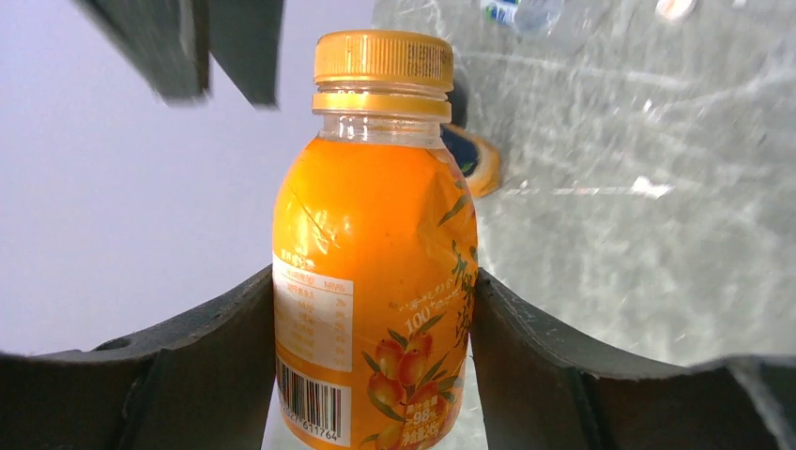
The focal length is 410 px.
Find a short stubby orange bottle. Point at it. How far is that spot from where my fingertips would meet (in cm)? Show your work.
Where the fingertips would meet: at (380, 275), depth ≈ 14.9 cm
Short stubby orange bottle: at (376, 238), depth ≈ 9.7 cm
Ahead = object depth - fingertip depth = 9.7 - 14.9 = -5.2 cm
Right of the fingertips ≈ 0.1 cm
Down from the fingertips ≈ -1.5 cm
Total distance = √(ahead² + right² + down²) = √((-5.2)² + 0.1² + (-1.5)²) = 5.4 cm
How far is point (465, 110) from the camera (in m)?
0.575
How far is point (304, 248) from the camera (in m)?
0.101
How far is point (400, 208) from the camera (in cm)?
9.8
